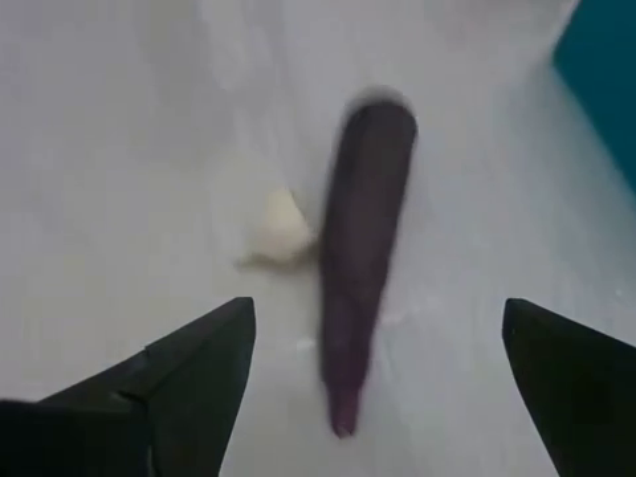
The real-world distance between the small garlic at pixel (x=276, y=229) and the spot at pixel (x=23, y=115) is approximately 15.4 cm.
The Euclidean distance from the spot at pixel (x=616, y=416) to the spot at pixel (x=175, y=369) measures 7.1 cm.
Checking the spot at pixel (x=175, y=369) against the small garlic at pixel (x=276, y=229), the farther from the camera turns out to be the small garlic at pixel (x=276, y=229).
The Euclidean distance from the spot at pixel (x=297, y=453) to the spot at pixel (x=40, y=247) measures 15.0 cm.
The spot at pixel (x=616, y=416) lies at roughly 6.5 cm from the camera.
